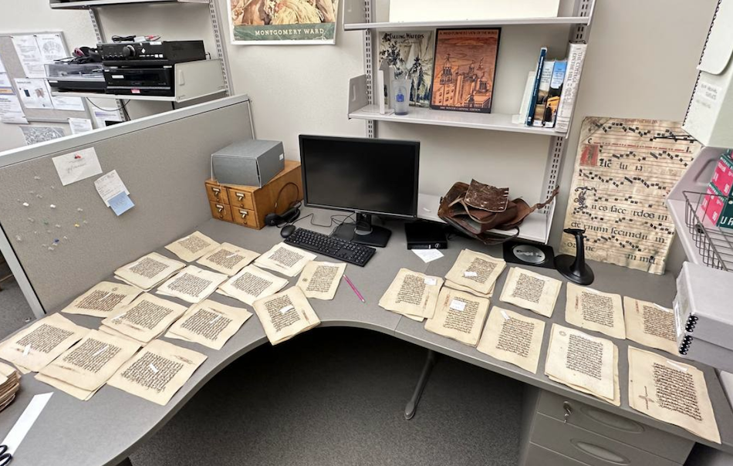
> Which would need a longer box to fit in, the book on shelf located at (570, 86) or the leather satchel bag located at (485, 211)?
The leather satchel bag is bigger.
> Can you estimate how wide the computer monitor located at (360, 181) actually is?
I'd put it at 0.52 m.
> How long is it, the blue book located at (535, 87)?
It measures roughly 0.29 m.
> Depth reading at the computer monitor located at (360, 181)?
I'd estimate 1.92 m.
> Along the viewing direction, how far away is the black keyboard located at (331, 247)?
Close to 1.94 m.
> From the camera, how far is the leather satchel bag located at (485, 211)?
Maybe 1.81 m.
